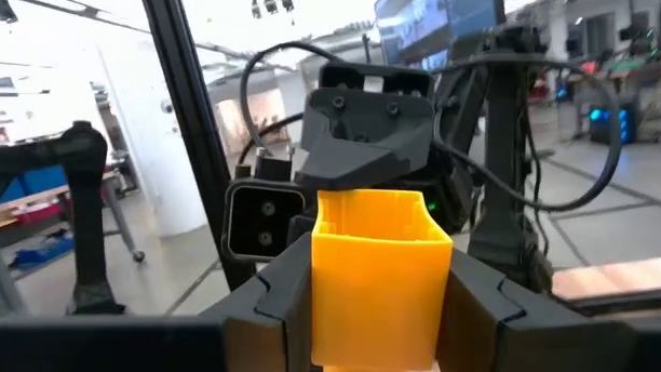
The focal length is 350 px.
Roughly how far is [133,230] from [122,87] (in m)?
2.047

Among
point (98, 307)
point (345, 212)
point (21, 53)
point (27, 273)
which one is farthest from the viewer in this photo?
point (21, 53)

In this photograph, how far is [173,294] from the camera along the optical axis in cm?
278.5

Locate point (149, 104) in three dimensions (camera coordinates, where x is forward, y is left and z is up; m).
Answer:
(3.673, 1.886, 0.849)

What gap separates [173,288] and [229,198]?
307.3 cm

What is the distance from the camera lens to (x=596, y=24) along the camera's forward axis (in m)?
4.334

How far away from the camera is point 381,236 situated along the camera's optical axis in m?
0.113

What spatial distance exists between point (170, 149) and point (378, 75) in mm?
4078

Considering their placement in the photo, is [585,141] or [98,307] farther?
[585,141]

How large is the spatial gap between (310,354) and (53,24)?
515.8cm

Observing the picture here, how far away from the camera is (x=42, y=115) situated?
3964 millimetres

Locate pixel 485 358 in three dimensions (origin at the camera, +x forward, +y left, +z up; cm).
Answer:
(6.4, -2.9, -3.2)

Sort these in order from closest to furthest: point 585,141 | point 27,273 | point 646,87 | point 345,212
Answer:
point 345,212 < point 27,273 < point 646,87 < point 585,141

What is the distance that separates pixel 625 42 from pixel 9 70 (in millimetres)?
7067

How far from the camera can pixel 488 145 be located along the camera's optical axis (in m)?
0.434

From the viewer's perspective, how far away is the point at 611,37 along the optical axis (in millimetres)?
4278

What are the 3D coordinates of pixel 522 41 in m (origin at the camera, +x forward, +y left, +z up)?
(0.372, -0.205, 0.155)

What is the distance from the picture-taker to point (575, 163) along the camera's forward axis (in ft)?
12.488

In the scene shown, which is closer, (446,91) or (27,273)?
(446,91)

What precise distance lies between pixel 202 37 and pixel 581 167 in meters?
4.738

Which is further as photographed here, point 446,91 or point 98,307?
point 98,307

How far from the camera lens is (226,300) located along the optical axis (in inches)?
2.56

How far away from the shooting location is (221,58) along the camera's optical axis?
182.88 inches
